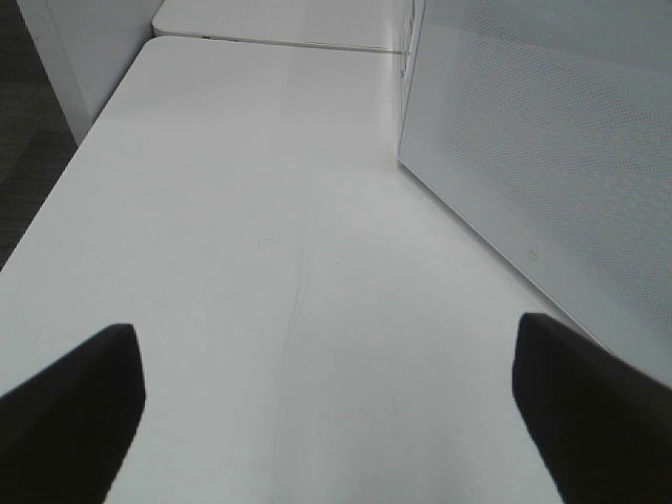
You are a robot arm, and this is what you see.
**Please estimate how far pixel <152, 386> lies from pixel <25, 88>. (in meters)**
1.728 m

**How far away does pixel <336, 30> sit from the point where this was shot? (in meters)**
0.743 m

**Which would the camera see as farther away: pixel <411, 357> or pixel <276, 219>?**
Pixel <276, 219>

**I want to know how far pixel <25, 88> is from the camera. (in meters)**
1.738 m

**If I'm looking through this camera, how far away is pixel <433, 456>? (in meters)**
0.353 m

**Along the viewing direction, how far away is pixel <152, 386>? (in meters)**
0.377 m

